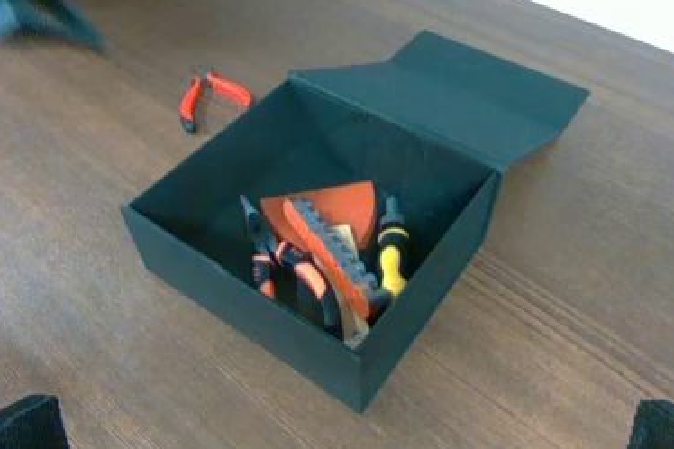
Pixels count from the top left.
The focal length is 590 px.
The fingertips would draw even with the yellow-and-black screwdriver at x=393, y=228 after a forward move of 346 millimeters.
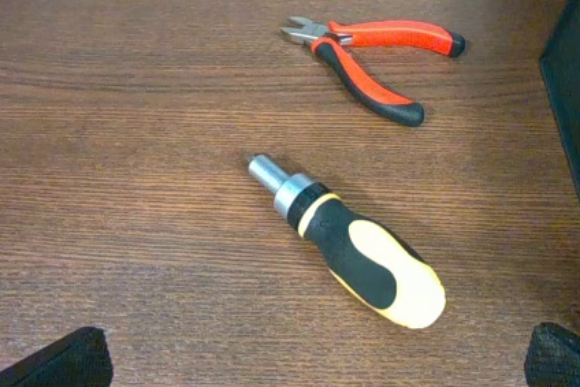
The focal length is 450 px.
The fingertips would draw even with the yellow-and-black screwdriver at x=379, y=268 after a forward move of 71 millimeters.
